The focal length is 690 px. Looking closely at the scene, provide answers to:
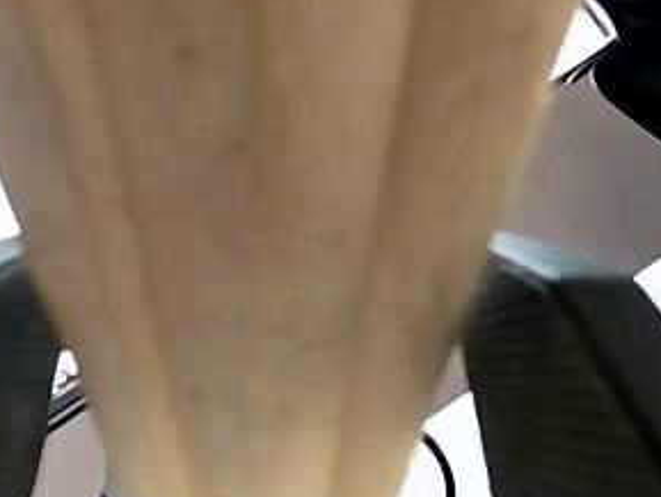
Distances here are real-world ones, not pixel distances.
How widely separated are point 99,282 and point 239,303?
0.015 metres

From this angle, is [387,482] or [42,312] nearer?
[42,312]

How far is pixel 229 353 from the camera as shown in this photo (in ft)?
0.263

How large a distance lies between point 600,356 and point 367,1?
0.038 metres

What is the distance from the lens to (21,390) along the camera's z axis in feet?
0.236

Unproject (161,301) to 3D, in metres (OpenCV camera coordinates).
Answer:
(-0.018, 0.006, 0.074)

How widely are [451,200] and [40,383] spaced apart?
0.163 feet

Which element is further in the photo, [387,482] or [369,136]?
[387,482]

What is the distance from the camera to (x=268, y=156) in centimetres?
6.2

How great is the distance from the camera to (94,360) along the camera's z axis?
0.082 meters

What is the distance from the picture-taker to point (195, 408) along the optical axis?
8.8cm

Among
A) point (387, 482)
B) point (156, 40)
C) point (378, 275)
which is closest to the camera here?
point (156, 40)

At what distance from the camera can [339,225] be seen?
0.068 m

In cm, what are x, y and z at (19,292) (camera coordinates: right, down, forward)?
(-3.4, 0.5, 7.2)

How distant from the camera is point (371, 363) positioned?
0.084 metres

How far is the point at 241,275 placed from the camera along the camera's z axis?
0.071 metres

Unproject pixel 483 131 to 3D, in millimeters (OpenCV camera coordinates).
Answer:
(14, -11, 65)

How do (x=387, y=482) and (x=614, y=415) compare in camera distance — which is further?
(x=387, y=482)

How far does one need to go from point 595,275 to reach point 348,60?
3.8 cm

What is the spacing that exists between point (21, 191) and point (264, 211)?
24 mm

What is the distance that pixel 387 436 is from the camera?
9.6cm

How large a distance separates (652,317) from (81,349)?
61 mm

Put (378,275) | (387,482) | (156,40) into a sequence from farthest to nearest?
(387,482) > (378,275) > (156,40)
